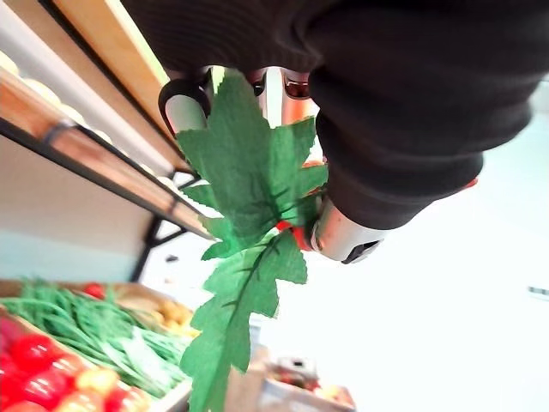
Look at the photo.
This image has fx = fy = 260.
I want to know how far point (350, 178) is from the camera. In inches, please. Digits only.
3.1
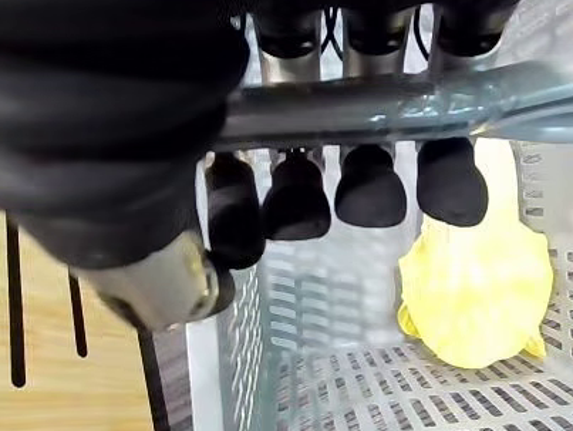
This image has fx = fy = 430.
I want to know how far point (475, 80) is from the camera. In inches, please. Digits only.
3.5
